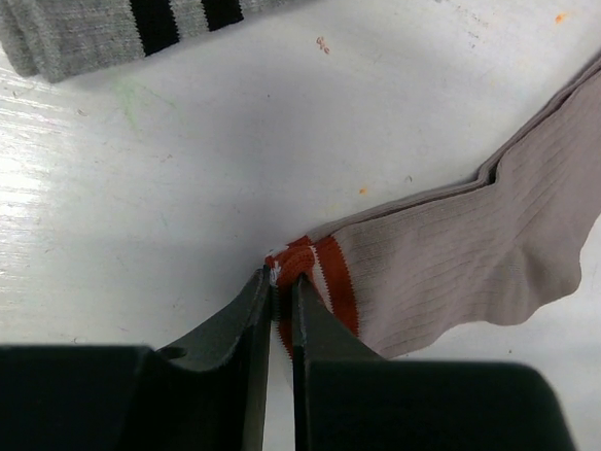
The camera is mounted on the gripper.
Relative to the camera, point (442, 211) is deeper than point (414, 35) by 3.4 centimetres.
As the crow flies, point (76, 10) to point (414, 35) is 10.8 centimetres.
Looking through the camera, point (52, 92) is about 11.1 centimetres away.
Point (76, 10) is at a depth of 9.5 centimetres.
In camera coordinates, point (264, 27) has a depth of 12.6 centimetres.
